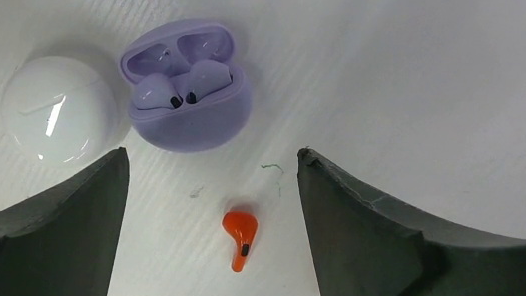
left or right of the jaws: the lid at <168, 50> -> left
Quick check: fingertips to the lid at <168, 50>, along the approach axis, how far? -> 3.3 centimetres
Quick one: fingertip distance to the round purple charging case at <199, 126>? -> 1.3 centimetres
